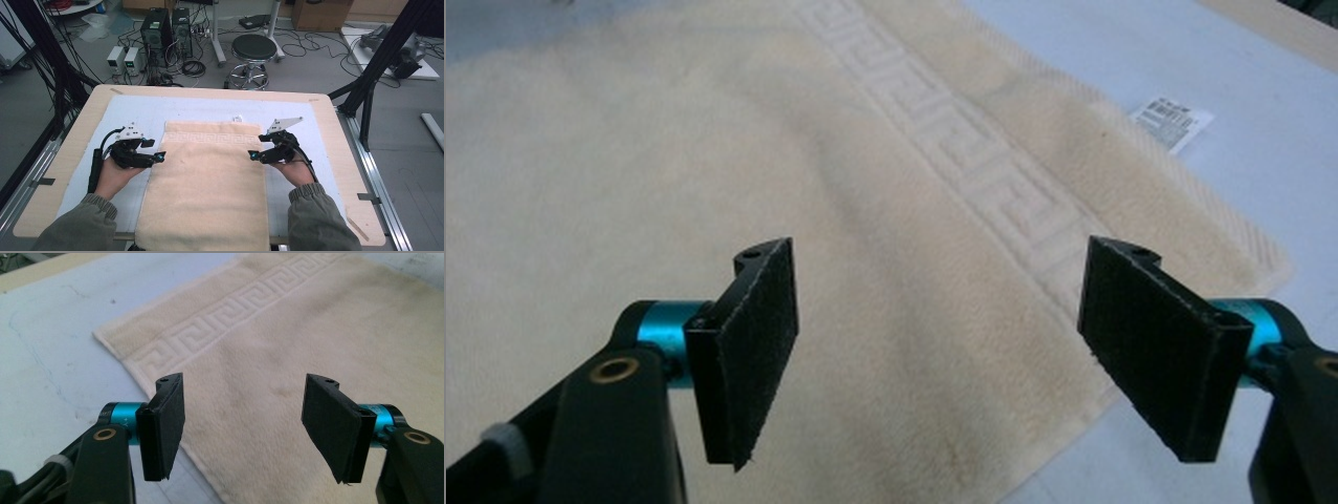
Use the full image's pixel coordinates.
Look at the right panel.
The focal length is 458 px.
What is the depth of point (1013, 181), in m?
0.21
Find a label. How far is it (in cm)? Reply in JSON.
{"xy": [1172, 119], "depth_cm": 22.6}
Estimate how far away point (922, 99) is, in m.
0.24
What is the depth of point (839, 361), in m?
0.17
